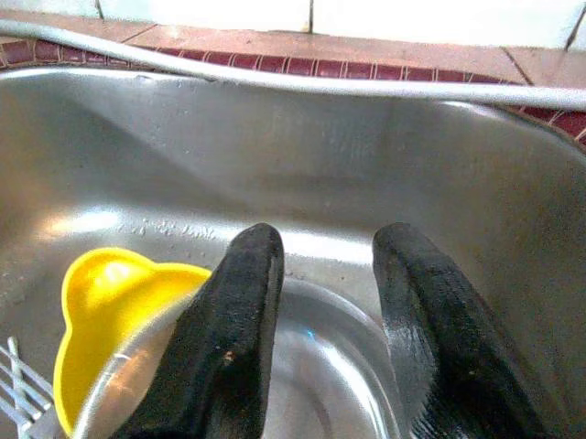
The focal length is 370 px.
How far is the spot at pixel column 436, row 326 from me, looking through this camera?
6.1cm
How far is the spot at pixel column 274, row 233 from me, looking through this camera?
9.1cm
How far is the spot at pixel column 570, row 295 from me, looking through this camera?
17.2cm
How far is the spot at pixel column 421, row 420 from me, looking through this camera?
6.4cm
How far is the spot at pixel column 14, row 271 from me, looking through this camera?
27.5cm
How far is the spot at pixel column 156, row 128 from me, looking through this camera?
27.1cm
